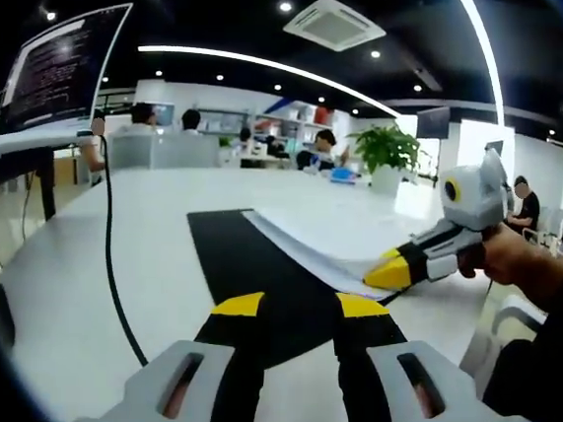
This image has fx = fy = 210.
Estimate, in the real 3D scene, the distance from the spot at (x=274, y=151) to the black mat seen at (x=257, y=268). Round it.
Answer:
367 centimetres
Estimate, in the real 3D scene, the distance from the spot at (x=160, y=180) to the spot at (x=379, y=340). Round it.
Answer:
78 centimetres
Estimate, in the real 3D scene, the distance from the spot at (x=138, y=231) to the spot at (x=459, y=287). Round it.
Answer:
45 centimetres
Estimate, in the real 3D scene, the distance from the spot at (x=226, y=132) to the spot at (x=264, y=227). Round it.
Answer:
514 centimetres
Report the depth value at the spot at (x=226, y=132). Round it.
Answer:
487 centimetres
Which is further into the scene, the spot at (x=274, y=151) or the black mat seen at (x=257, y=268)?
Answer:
the spot at (x=274, y=151)
